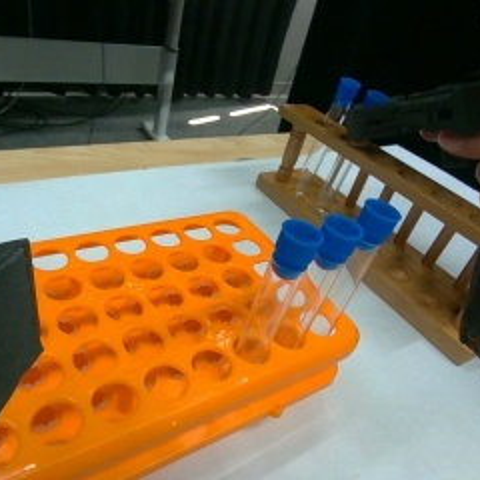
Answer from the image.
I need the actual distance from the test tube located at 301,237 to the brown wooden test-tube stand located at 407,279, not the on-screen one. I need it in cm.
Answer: 21.0 centimeters
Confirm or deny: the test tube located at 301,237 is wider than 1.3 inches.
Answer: nope
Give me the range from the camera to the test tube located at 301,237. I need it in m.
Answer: 0.167 meters
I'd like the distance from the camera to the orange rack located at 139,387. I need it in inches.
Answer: 6.9 inches
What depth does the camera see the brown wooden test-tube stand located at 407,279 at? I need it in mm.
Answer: 337 millimeters
